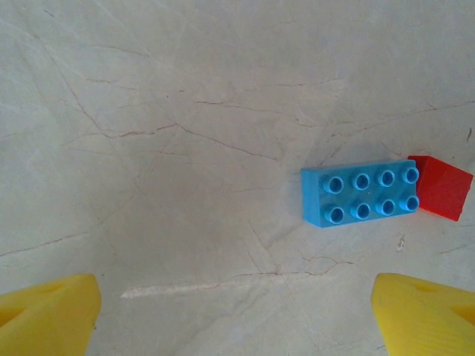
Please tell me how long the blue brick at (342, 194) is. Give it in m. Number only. 0.065
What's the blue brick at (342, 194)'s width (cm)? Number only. 2.9
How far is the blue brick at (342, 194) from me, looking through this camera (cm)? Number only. 15.6
